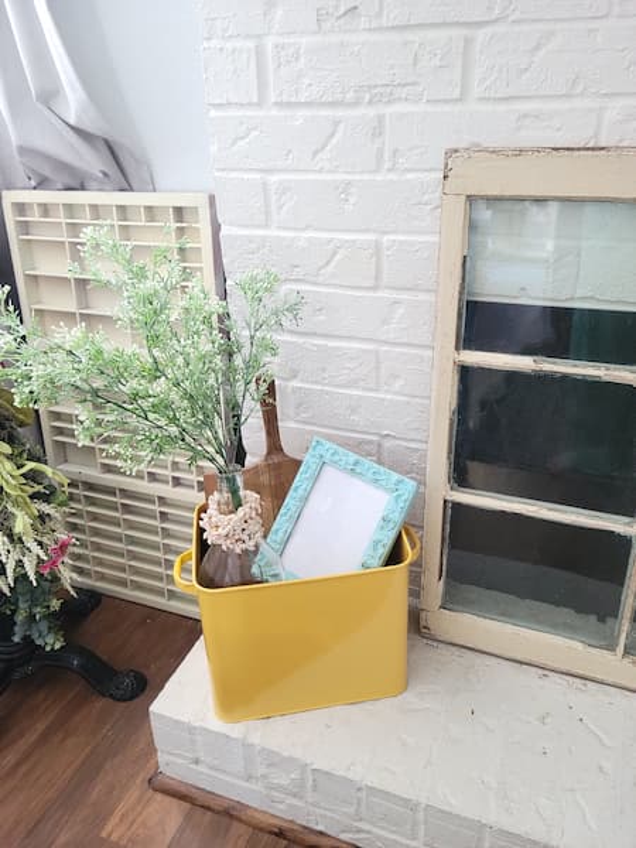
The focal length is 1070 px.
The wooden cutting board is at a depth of 1.38 m.
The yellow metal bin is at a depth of 1.28 m.
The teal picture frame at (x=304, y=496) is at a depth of 1.34 m.
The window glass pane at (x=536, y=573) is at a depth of 1.35 m.
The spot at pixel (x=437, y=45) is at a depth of 1.17 m.
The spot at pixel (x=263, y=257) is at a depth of 1.35 m.
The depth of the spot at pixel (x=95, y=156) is 1.57 m.
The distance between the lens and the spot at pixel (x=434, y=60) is 1.18 m.
